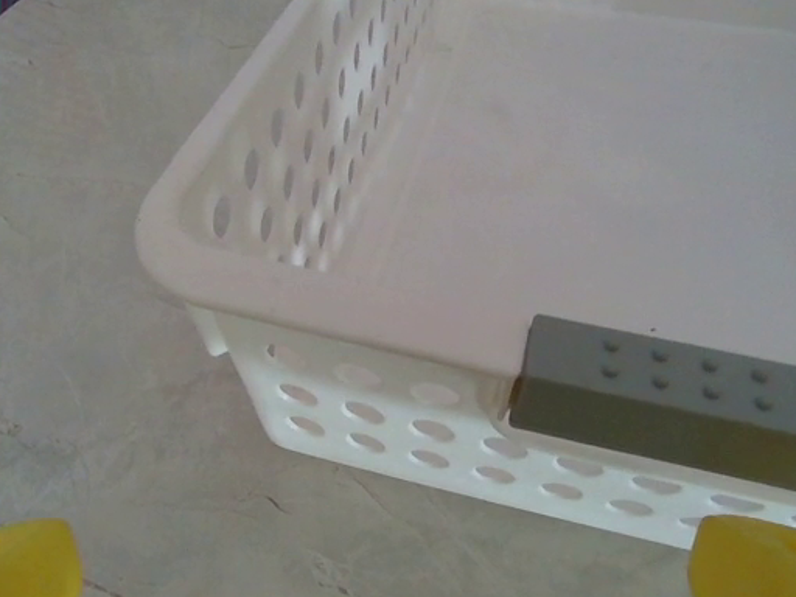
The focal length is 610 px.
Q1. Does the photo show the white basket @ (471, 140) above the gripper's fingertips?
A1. yep

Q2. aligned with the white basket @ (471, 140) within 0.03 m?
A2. nope

